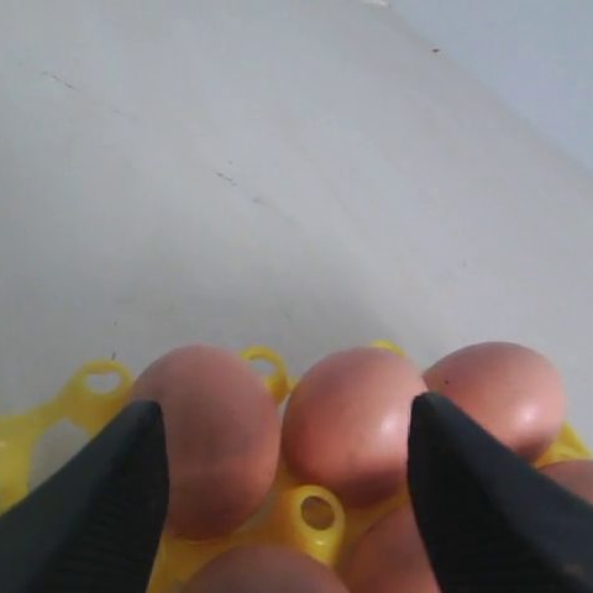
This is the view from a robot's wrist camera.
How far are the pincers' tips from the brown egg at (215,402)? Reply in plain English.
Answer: The brown egg at (215,402) is 3.1 cm away.
